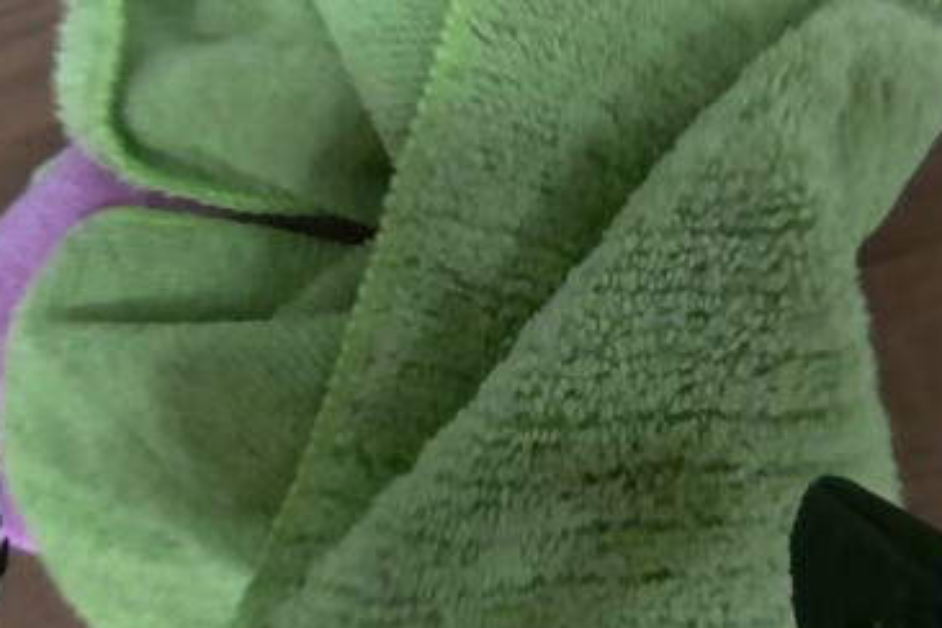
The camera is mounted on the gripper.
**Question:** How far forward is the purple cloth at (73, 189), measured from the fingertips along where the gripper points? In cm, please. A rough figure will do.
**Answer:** approximately 6 cm

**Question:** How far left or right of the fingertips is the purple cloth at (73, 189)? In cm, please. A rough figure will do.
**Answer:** left: 6 cm

